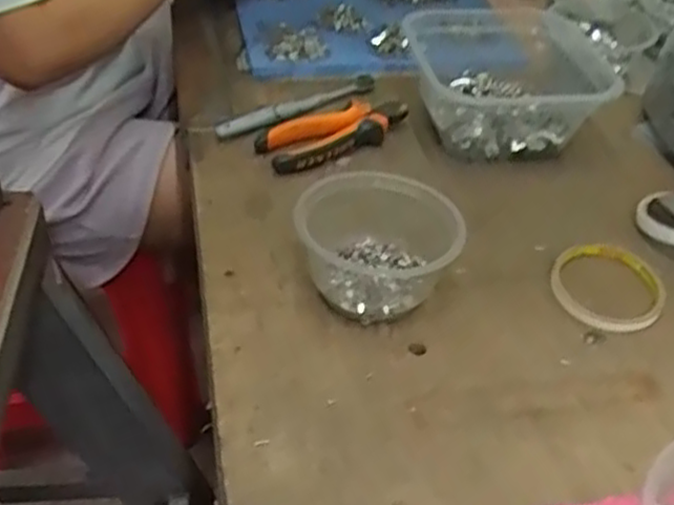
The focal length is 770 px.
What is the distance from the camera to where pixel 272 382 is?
49.3cm

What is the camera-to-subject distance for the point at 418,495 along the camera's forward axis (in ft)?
1.46

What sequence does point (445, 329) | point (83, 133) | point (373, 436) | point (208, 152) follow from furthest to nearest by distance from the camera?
1. point (83, 133)
2. point (208, 152)
3. point (445, 329)
4. point (373, 436)

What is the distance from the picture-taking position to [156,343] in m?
1.34

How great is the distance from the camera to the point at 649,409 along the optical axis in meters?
0.50

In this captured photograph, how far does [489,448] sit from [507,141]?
0.31 meters

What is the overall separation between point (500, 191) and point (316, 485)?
0.34m

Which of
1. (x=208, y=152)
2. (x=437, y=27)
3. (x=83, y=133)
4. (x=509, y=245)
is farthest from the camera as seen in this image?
(x=83, y=133)

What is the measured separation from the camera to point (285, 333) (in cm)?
52.7

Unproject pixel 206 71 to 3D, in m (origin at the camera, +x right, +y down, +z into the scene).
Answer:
(-0.135, -0.187, 0.795)

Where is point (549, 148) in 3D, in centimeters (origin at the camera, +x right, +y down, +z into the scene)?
(19.1, -9.3, 68.9)

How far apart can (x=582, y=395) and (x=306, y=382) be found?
182 millimetres

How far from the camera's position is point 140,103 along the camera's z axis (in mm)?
957

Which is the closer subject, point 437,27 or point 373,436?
point 373,436

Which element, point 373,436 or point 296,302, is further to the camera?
point 296,302

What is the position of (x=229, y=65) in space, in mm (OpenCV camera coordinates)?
(-114, -197, 810)

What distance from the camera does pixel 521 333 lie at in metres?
0.54

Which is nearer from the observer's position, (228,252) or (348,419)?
(348,419)

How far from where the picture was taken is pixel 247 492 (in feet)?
1.42

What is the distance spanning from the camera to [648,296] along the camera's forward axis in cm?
57.1

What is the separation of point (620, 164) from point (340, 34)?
33.0 cm

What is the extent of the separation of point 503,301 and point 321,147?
21.4cm

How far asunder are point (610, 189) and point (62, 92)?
577 mm
